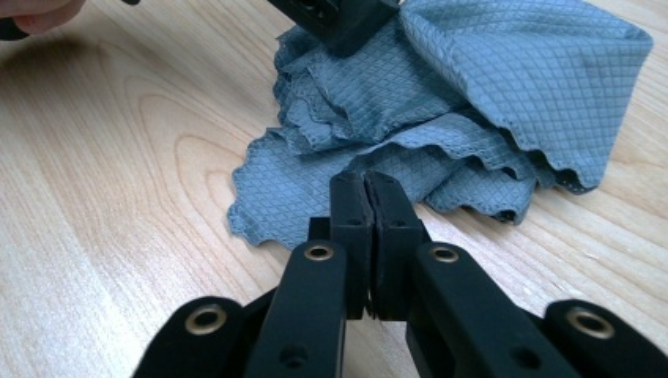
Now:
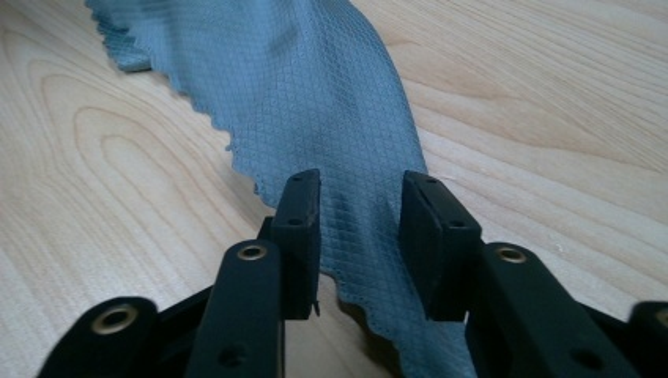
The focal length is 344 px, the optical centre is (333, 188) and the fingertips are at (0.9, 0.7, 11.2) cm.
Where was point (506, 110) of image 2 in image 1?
[647, 179]
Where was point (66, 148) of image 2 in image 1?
[169, 182]
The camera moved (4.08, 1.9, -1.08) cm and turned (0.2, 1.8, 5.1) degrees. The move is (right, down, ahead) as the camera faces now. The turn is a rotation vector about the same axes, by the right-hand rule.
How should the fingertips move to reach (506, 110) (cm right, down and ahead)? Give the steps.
Same point in image 1: (647, 179)
Lens distortion: small
With the camera's turn undone = (647, 179) rotated by (-0.2, -1.8, -5.1) degrees = (626, 154)
Parallax in x = 626 - 506 = 120 px
Pixels from centre = 626 - 333 = 293 px
Depth = (focal length * move right - pixels from centre * move ahead) / parallax = (344 * 4.08 - 293 * (-1.08)) / 120 = (1403.52 - (-316.44)) / 120 = 1719.96 / 120 = 14.3 cm
Right of the camera = (x - centre x) * depth / focal length = (506 - 333) * 14.3 / 344 = 7.2 cm
Down from the camera = (y - centre y) * depth / focal length = (110 - 188) * 14.3 / 344 = -3.2 cm
Offset = (right, down, depth) - fingertips = (7.2, -3.2, 14.3) - (0.9, 0.7, 11.2) = (6.3, -3.9, 3.1) cm
If I closed now, would that point be between the fingertips? no
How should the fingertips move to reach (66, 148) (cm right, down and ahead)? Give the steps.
Same point in image 1: (169, 182)
Lens distortion: small
With the camera's turn undone = (169, 182) rotated by (-0.2, -1.8, -5.1) degrees = (156, 198)
Parallax in x = 156 - 66 = 90 px
Pixels from centre = 156 - 333 = -177 px
Depth = (focal length * move right - pixels from centre * move ahead) / parallax = (344 * 4.08 - (-177) * (-1.08)) / 90 = (1403.52 - 191.16) / 90 = 1212.36 / 90 = 13.5 cm
Right of the camera = (x - centre x) * depth / focal length = (66 - 333) * 13.5 / 344 = -10.5 cm
Down from the camera = (y - centre y) * depth / focal length = (148 - 188) * 13.5 / 344 = -1.6 cm
Offset = (right, down, depth) - fingertips = (-10.5, -1.6, 13.5) - (0.9, 0.7, 11.2) = (-11.4, -2.3, 2.3) cm
If I closed now, would that point be between the fingertips? no
